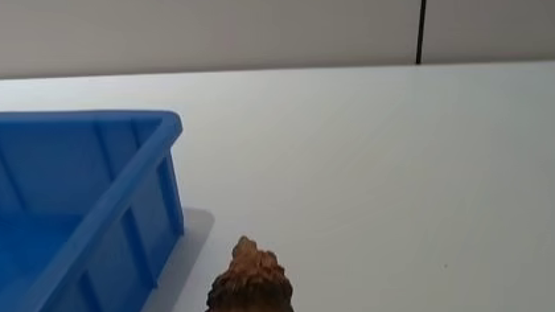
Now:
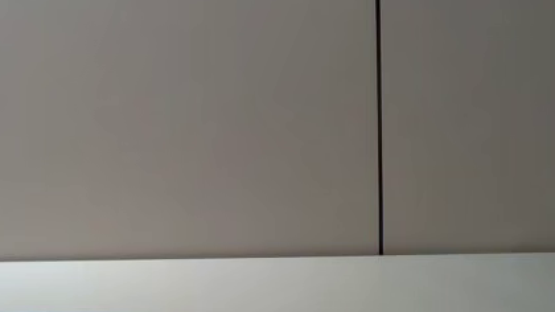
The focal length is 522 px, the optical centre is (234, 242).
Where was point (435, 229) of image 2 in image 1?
[487, 30]
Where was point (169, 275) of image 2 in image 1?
[172, 90]
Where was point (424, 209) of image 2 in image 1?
[478, 4]
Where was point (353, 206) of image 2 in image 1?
[390, 2]
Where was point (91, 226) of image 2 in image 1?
[81, 36]
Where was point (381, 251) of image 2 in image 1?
[419, 60]
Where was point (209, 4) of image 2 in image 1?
out of view
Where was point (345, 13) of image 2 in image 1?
out of view
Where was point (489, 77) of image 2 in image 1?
out of view
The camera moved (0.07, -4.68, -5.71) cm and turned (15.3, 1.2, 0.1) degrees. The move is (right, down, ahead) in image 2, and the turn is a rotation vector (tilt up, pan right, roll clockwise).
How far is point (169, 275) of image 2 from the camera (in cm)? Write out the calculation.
In image 1: (172, 90)
Lens distortion: small
Without the rotation = (172, 90) rotated by (-15.3, -1.2, -0.1) degrees = (163, 233)
Disparity in y = 233 - 275 = -42 px
Pixels from centre = 233 - 242 = -9 px
Depth = (focal length * move down - pixels from centre * move ahead) / disparity = (522 * (-4.68) - (-9) * (-5.71)) / (-42) = (-2442.96 - 51.39) / (-42) = -2494.35 / (-42) = 59.4 cm
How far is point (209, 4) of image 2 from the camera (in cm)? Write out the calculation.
In image 1: out of view, so can't triangulate
Depth by eye: about 51.5 cm
